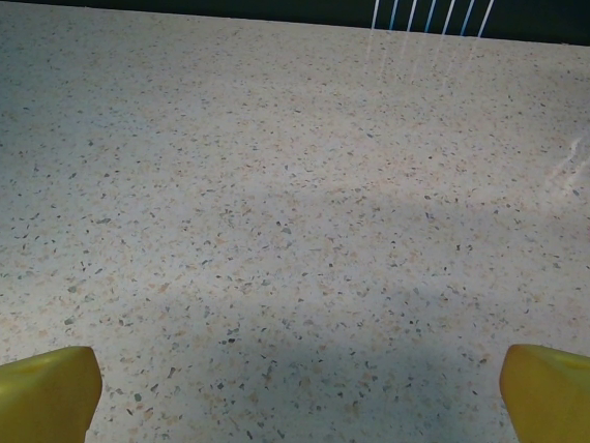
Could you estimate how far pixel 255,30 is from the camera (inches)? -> 15.4
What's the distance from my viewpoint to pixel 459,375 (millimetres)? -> 174
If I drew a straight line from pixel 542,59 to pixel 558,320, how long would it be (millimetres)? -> 293
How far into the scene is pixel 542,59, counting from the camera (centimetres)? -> 37.9
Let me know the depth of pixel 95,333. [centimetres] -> 17.9
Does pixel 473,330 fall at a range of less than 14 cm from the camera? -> No.
